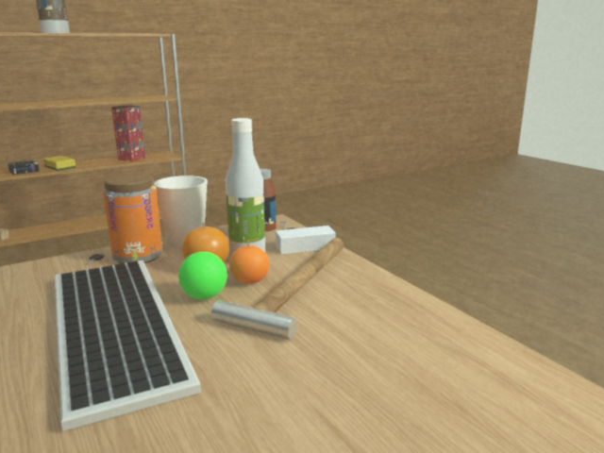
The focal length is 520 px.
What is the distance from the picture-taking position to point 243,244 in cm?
82.8

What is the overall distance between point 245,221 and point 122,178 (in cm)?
21.2

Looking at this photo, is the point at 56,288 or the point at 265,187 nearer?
the point at 56,288

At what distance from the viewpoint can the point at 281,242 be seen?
0.877 metres

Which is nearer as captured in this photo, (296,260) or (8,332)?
(8,332)

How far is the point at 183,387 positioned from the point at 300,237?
40.7 cm

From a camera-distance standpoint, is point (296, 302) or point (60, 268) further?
point (60, 268)

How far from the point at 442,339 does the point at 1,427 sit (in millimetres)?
476

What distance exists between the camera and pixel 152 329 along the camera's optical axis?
0.625 m

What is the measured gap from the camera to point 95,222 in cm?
199.8

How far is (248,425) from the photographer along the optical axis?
19.18 inches

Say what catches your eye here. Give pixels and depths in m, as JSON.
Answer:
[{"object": "bottle", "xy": [244, 192], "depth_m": 0.800}, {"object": "hammer", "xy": [276, 299], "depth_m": 0.682}, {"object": "cup", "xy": [181, 206], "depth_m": 0.881}, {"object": "keyboard", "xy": [116, 345], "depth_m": 0.588}]

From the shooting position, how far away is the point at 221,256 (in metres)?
0.801

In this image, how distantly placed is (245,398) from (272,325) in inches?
4.59

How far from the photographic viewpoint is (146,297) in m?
0.699

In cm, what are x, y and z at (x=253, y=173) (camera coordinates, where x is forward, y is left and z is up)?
(80.1, 7.6, 8.3)

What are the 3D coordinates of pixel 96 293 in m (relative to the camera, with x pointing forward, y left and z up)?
(0.711, 0.282, -0.093)

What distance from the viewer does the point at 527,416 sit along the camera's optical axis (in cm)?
49.5
